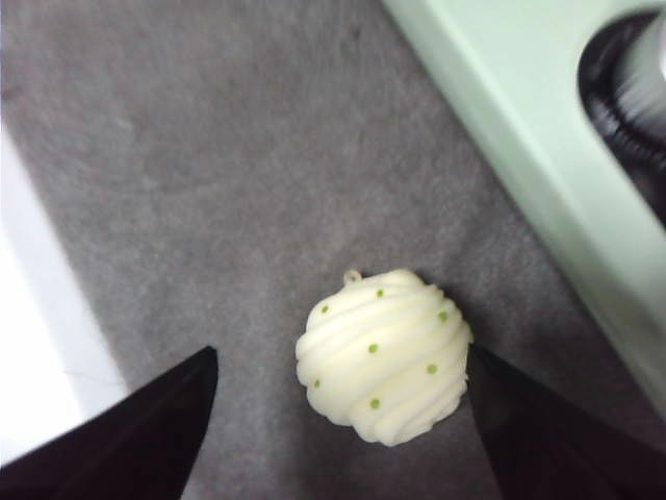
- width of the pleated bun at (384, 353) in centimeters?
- about 5 centimeters
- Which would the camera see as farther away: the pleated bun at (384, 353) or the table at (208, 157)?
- the table
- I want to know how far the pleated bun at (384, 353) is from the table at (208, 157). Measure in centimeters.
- about 10 centimeters
